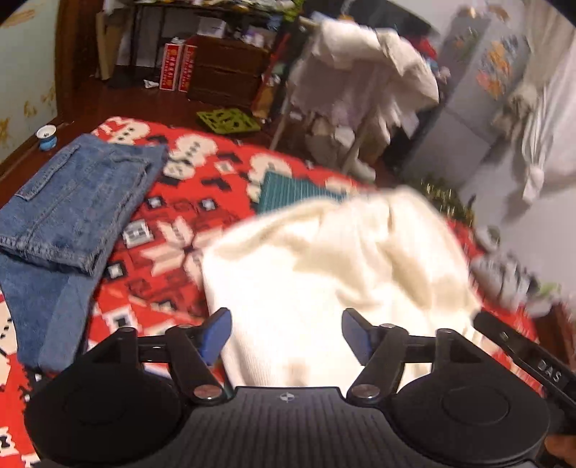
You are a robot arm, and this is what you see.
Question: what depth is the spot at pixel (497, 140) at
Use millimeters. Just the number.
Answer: 1293

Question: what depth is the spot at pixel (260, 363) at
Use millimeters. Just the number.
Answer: 183

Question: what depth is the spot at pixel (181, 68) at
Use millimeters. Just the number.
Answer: 1464

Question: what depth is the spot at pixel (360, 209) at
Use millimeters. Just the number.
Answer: 292

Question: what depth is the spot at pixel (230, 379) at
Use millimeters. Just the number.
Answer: 190

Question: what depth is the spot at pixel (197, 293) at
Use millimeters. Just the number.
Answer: 239

